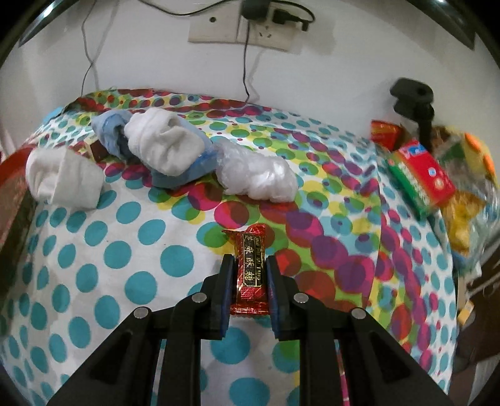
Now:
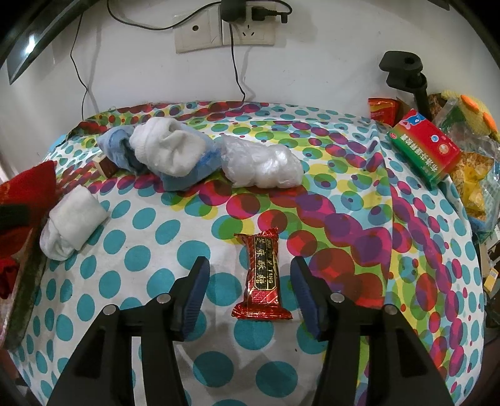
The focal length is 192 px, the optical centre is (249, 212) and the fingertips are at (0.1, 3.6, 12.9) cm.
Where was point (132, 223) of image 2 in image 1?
[115, 215]
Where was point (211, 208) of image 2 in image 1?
[199, 212]
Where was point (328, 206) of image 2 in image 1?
[317, 227]
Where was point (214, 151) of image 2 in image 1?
[210, 153]
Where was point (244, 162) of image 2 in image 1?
[239, 170]
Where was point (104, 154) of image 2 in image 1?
[97, 136]
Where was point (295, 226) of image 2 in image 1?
[281, 244]
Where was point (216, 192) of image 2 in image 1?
[206, 196]
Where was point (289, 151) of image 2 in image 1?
[286, 164]
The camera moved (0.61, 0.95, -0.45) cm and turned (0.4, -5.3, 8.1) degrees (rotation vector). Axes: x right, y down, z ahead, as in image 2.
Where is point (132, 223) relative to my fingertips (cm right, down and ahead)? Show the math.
Match in image 1: (115, 215)
Lens distortion: too large to triangulate
Depth: about 15.1 cm
Right of the camera: about -10.7 cm
Down from the camera: about 1.0 cm
From the fingertips = (right, down, depth) - fingertips = (-10.7, 1.0, 15.1) - (0.1, 3.6, 12.9) = (-10.8, -2.6, 2.2) cm
Between the fingers? no
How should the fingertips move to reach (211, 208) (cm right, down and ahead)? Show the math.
Match in image 1: (199, 212)
Lens distortion: small
Corrected for the turn = (199, 212) rotated by (-0.4, 5.3, -8.1) degrees = (218, 219)
Disparity in y = 219 - 208 = 11 px
Pixels from centre = 219 - 212 = 7 px
Depth = (focal length * move down - pixels from centre * move ahead) / disparity = (192 * 0.95 - 7 * (-0.45)) / 11 = (182.4 - (-3.15)) / 11 = 185.55 / 11 = 16.9 cm
Right of the camera = (x - centre x) * depth / focal length = (211 - 249) * 16.9 / 192 = -3.3 cm
Down from the camera = (y - centre y) * depth / focal length = (208 - 212) * 16.9 / 192 = -0.4 cm
From the fingertips = (right, down, depth) - fingertips = (-3.3, -0.4, 16.9) - (0.1, 3.6, 12.9) = (-3.4, -4.0, 4.0) cm
Between the fingers? no
